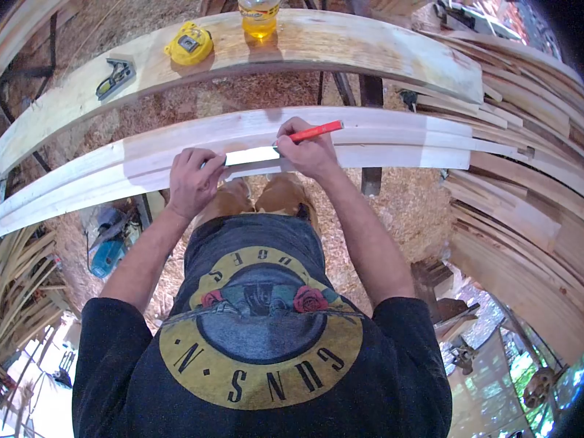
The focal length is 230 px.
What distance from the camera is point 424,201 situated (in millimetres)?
1426

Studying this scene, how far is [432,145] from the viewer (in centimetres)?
46.2

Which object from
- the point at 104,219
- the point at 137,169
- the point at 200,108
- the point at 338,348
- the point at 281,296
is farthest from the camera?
the point at 200,108

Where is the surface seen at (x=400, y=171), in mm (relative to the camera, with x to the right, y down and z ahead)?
(716, -319, 1338)

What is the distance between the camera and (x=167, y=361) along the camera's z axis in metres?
0.149

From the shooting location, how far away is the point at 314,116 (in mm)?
414

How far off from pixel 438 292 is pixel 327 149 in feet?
5.859

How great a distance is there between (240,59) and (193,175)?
0.740 feet

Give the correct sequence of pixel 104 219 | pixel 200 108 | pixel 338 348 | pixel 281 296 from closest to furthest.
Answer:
pixel 338 348 → pixel 281 296 → pixel 104 219 → pixel 200 108

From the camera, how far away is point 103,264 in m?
0.477

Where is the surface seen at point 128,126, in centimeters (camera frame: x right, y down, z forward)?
(-94.4, -56.8, 98.4)

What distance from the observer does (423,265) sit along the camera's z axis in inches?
62.67

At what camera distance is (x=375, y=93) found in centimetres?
44.0

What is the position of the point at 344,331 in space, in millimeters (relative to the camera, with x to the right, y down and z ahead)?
(60, 121, 218)

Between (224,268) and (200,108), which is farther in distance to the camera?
(200,108)

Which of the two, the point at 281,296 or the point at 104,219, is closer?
the point at 281,296

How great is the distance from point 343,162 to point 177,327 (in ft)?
1.423

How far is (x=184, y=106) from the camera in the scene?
1.015 metres

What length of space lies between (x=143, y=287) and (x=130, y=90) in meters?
0.372

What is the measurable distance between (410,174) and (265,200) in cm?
111.7

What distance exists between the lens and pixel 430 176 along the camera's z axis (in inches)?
53.20

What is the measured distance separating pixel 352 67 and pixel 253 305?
1.446 ft

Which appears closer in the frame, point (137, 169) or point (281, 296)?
point (281, 296)
